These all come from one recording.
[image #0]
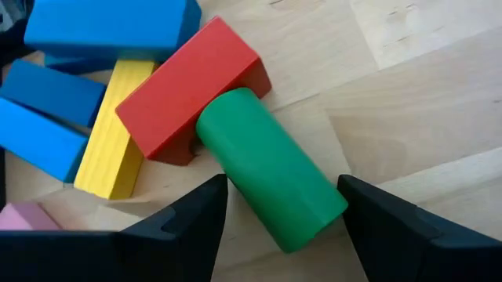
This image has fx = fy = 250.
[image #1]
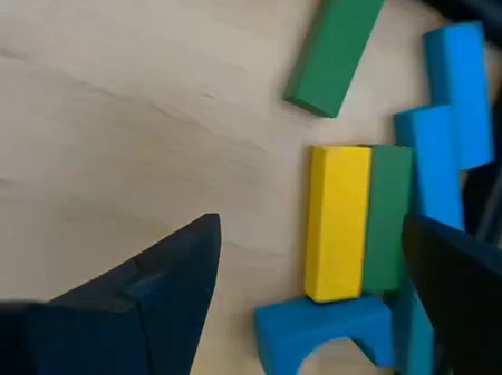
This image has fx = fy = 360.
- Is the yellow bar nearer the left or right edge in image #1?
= right
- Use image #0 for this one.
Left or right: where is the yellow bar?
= left
